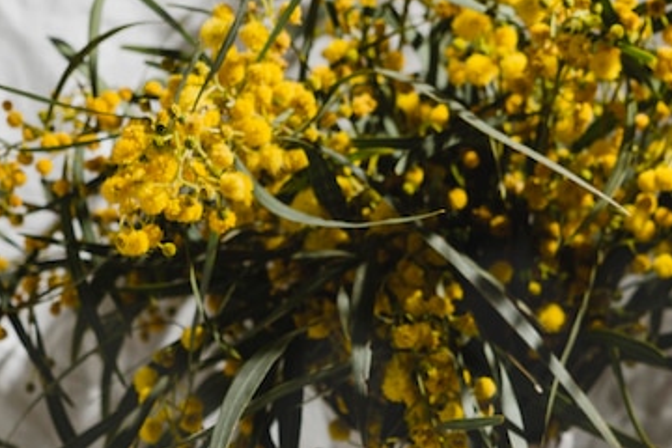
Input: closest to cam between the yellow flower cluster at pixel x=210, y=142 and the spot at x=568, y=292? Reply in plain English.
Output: Of the yellow flower cluster at pixel x=210, y=142 and the spot at x=568, y=292, the camera is closer to the yellow flower cluster at pixel x=210, y=142.
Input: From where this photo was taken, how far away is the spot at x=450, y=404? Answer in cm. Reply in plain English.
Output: The distance between the lens and the spot at x=450, y=404 is 102.1 cm.
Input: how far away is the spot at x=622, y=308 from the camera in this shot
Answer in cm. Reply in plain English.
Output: The distance from the camera to the spot at x=622, y=308 is 118.4 cm.
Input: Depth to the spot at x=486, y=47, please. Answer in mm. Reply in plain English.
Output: The spot at x=486, y=47 is at a depth of 1061 mm.
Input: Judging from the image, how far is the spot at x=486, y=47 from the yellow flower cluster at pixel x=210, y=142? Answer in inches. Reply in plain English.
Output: The actual distance between the spot at x=486, y=47 and the yellow flower cluster at pixel x=210, y=142 is close to 6.9 in.
